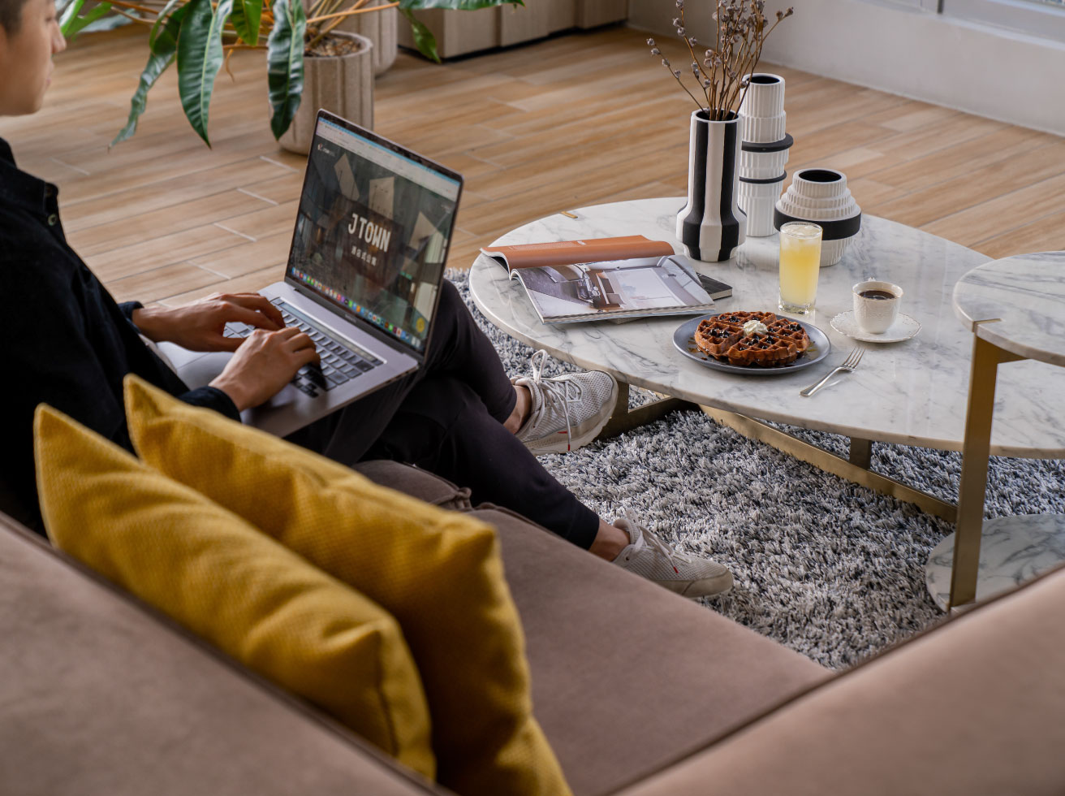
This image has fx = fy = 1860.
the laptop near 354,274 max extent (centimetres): 39
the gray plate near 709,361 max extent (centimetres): 21
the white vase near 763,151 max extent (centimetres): 26
